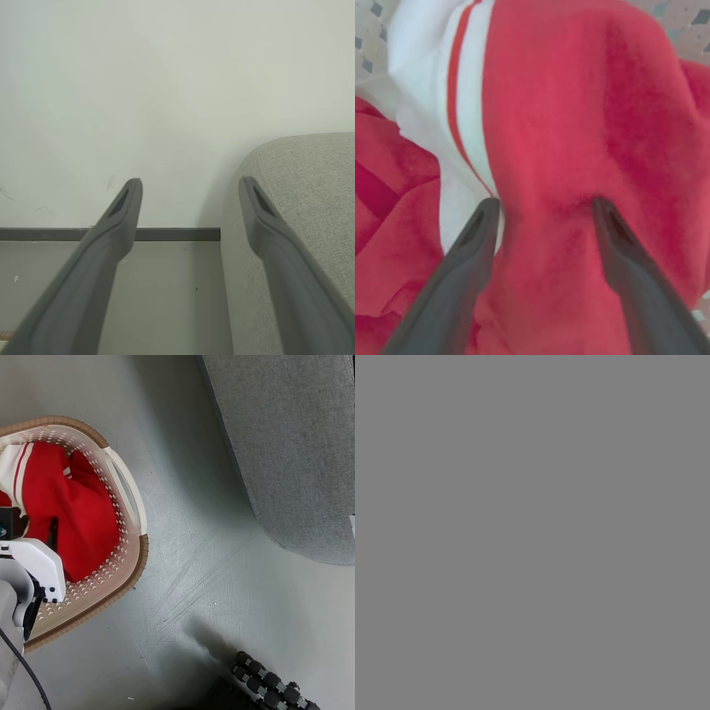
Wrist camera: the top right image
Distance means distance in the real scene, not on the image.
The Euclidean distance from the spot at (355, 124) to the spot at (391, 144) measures 2 cm.
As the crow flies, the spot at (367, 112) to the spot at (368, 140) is 2 cm.
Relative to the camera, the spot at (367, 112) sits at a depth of 16 cm.
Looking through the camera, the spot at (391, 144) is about 16 cm away.
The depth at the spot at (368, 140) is 16 cm.
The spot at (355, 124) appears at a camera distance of 16 cm.
